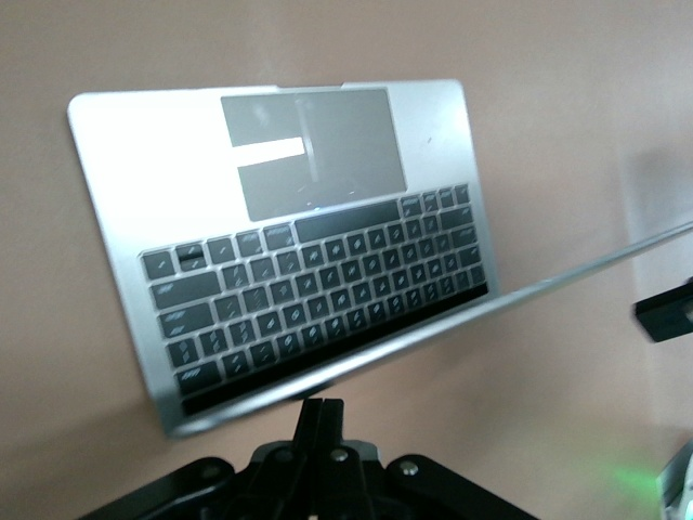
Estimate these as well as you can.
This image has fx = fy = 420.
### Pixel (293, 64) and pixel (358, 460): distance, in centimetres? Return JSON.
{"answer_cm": 27.5}

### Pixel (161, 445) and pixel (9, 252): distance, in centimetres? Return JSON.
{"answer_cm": 13.9}

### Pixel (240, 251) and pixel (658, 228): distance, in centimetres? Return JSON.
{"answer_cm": 57.5}

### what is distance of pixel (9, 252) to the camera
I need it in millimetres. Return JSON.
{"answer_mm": 219}

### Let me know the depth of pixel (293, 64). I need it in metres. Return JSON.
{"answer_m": 0.301}

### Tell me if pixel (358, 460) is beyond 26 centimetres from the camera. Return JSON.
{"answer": false}

